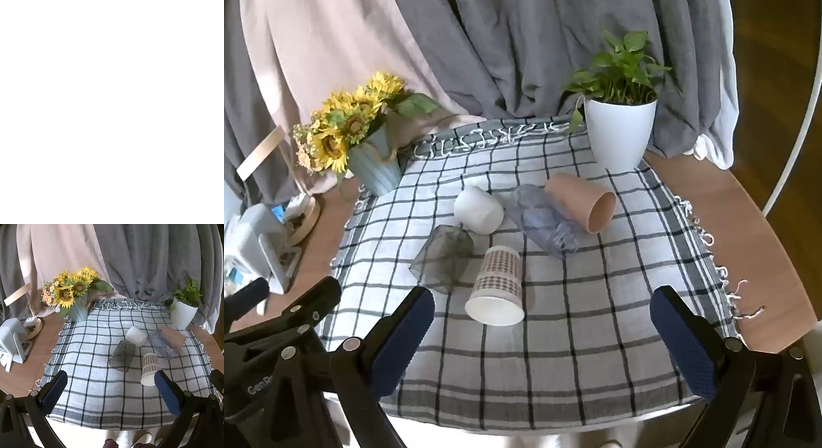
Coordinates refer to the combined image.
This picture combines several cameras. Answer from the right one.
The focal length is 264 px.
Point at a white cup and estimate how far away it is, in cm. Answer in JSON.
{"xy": [478, 209], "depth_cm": 40.3}
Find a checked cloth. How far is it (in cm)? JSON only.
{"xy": [580, 346], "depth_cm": 29.4}
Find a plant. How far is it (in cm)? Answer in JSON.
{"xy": [621, 120], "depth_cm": 41.5}
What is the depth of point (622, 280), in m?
0.349
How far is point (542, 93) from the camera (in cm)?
53.6
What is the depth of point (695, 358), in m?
0.064
